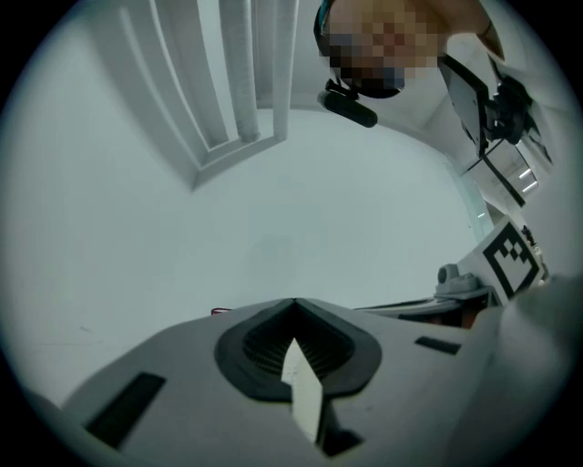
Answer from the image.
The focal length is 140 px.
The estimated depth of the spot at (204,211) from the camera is 538 millimeters.
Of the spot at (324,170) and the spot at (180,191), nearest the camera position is the spot at (180,191).
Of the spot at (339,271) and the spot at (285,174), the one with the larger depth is the spot at (285,174).
